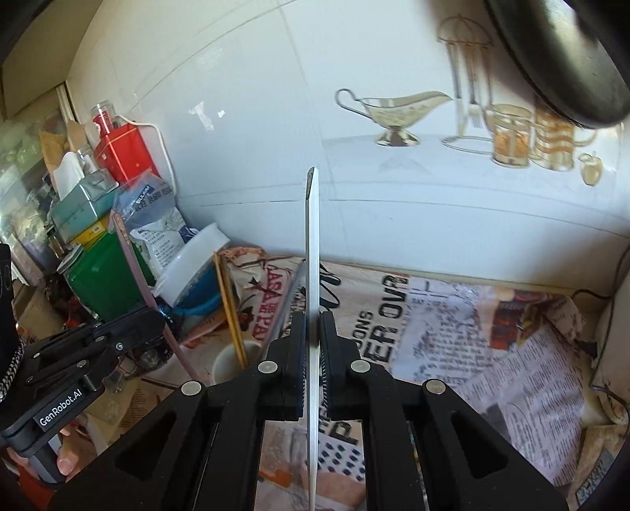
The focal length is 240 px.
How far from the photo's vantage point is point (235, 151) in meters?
0.361

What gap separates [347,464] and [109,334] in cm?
29.6

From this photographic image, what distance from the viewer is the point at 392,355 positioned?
0.324 metres

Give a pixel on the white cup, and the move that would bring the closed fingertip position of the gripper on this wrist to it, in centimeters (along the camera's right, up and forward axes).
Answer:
(232,359), offset (-10.3, -9.9, 16.9)

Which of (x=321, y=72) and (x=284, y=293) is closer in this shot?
(x=321, y=72)

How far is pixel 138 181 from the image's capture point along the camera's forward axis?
0.386 metres

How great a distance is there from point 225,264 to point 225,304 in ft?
0.165

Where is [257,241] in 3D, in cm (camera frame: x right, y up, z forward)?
(-10.5, 3.7, 50.1)

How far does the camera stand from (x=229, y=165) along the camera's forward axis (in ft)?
1.266

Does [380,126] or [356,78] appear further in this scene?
[380,126]

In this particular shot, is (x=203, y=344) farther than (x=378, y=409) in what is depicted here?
Yes

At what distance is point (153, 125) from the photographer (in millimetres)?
374

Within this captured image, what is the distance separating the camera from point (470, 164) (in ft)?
0.735

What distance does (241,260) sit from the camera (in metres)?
0.472

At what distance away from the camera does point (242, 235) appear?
0.507m

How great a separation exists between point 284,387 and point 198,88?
0.420 meters

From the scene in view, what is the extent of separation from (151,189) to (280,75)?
336 millimetres

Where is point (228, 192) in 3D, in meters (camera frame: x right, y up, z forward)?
(-0.151, 0.128, 0.435)
